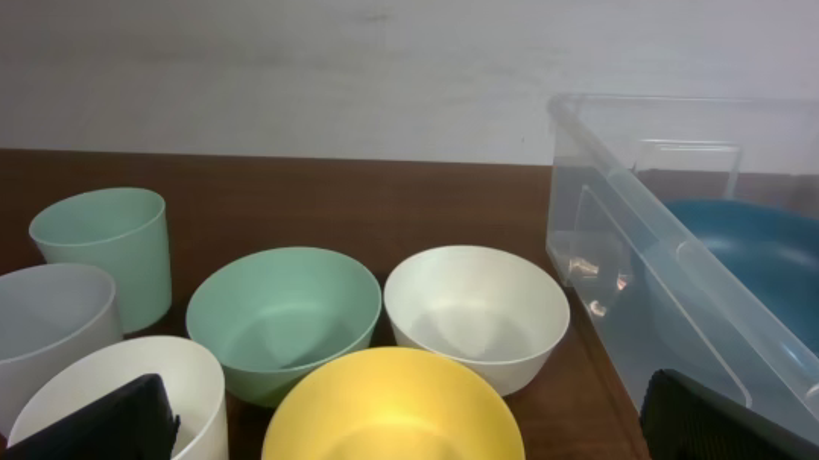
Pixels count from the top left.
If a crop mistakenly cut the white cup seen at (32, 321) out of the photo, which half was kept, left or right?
right

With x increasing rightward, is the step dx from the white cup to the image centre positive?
yes

